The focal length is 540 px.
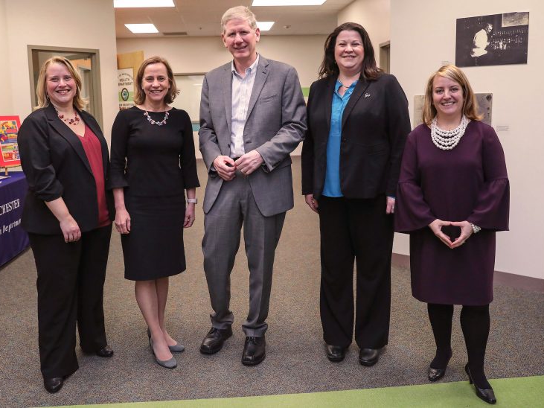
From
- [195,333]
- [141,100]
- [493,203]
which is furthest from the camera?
[195,333]

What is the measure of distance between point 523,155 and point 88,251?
2.98 m

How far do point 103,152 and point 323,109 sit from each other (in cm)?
107

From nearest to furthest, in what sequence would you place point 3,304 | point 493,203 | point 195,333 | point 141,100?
point 493,203 → point 141,100 → point 195,333 → point 3,304

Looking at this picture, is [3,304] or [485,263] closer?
[485,263]

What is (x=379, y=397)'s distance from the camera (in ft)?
7.70

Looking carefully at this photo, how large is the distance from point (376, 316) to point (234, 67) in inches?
56.2

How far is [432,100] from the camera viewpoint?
2346 millimetres

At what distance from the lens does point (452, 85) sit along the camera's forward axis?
2.25m

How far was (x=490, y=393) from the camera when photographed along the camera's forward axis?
2.30 m

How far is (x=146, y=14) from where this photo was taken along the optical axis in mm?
10003

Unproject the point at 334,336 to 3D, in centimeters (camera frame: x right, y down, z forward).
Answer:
(32, 67, 275)

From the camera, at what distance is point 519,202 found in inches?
152

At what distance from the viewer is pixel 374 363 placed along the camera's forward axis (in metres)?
2.68

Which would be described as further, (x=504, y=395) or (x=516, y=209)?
(x=516, y=209)

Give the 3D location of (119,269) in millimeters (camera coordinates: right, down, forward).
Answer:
(-1292, 551, 4551)

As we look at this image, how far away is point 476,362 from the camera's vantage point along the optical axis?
2.33 m

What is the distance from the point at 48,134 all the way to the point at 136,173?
42 centimetres

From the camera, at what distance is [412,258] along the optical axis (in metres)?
2.45

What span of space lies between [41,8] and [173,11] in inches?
144

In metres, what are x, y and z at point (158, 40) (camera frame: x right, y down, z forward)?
(-2.76, -3.98, 13.10)

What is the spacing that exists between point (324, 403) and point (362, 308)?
1.86 feet

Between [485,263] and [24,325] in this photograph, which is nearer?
[485,263]
